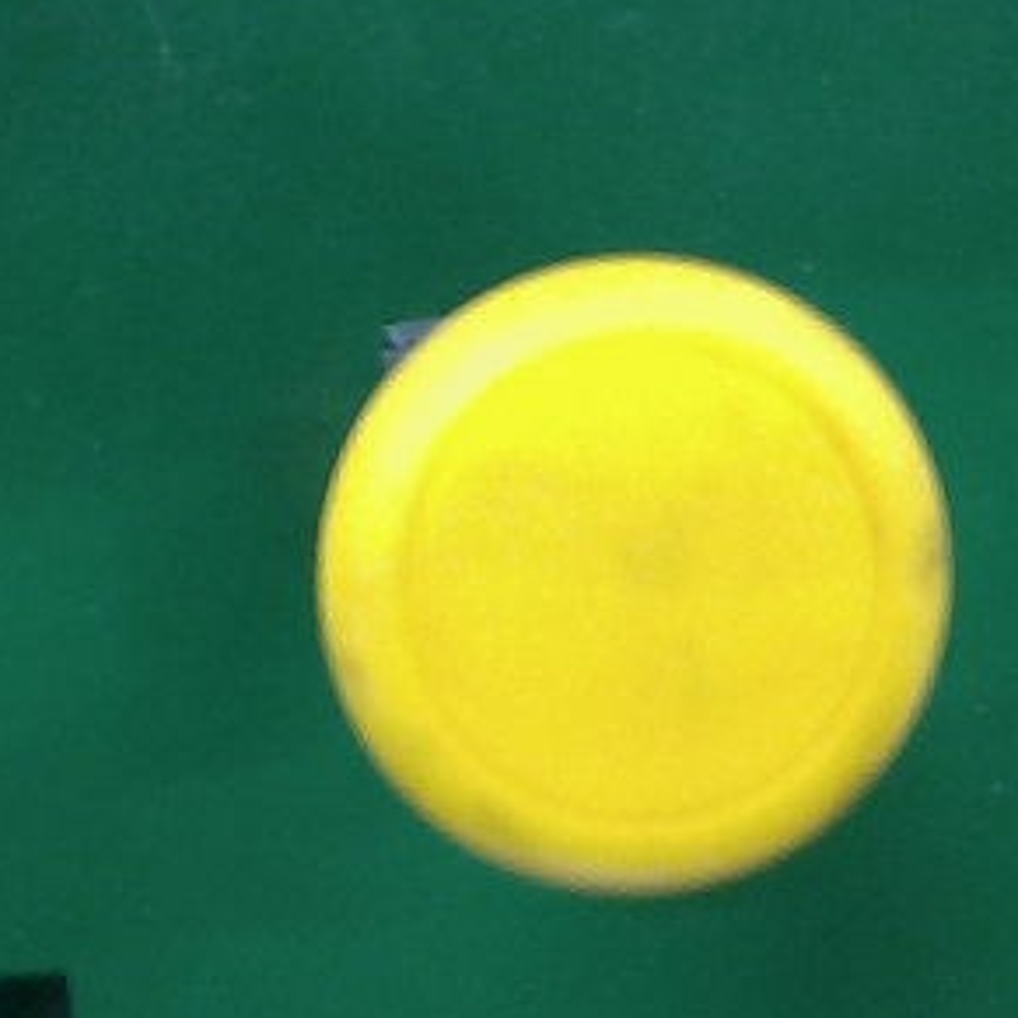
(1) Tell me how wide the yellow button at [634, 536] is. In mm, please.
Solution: Just about 51 mm.
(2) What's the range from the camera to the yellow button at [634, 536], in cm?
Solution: 12.8 cm from the camera.
